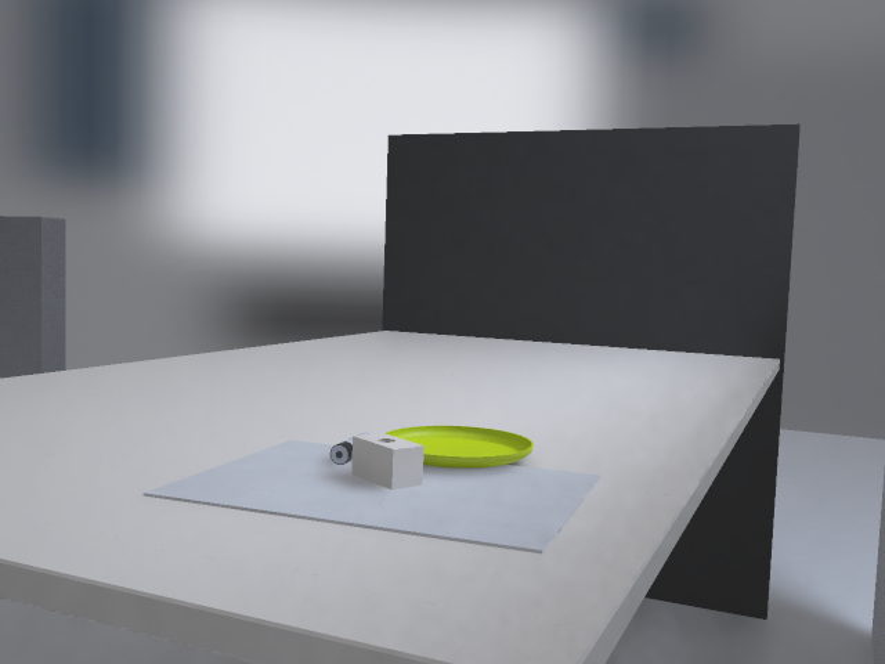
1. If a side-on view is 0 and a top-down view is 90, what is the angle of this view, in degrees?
5°
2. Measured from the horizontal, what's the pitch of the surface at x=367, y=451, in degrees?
90°
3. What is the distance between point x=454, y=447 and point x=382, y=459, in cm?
17 cm
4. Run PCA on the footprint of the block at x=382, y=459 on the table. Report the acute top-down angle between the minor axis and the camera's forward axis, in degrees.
52°
